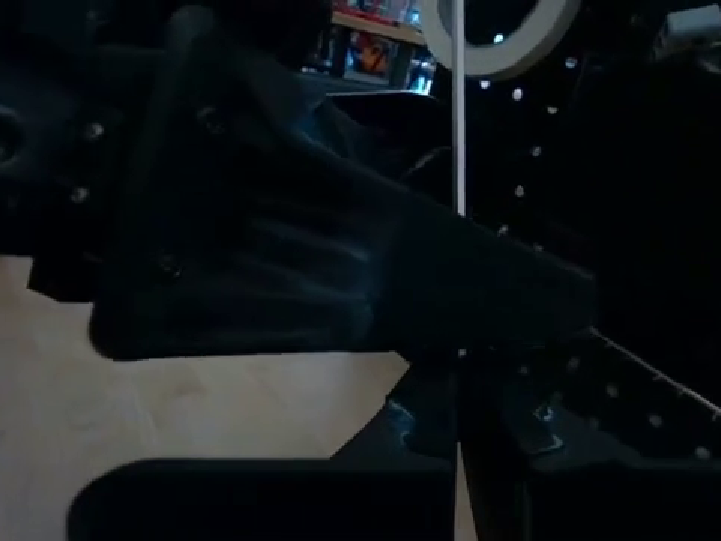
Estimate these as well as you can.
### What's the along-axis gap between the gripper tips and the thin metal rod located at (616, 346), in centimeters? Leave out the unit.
20.2

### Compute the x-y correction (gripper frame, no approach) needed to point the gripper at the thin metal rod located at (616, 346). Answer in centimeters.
right 13.5, down 11.0

